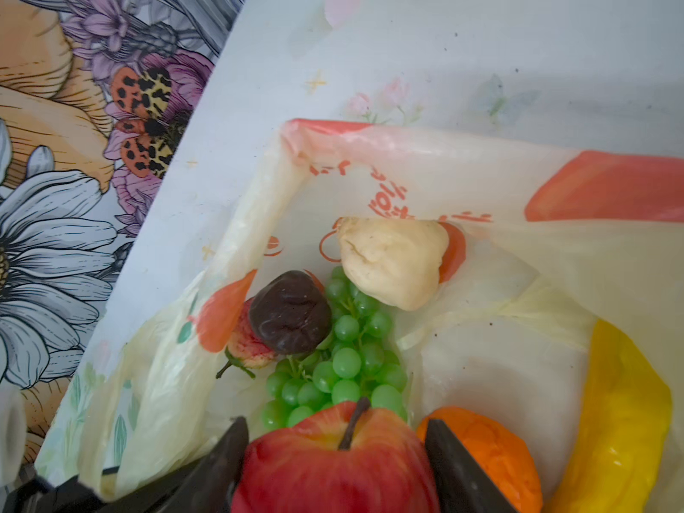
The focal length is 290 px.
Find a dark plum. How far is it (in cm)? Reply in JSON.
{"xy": [291, 317], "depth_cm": 19.6}
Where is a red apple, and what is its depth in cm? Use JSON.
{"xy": [336, 466], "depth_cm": 7.0}
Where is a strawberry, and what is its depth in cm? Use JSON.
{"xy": [249, 346], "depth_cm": 22.9}
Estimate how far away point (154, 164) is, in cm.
46.4
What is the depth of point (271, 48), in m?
0.373
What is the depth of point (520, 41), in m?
0.233
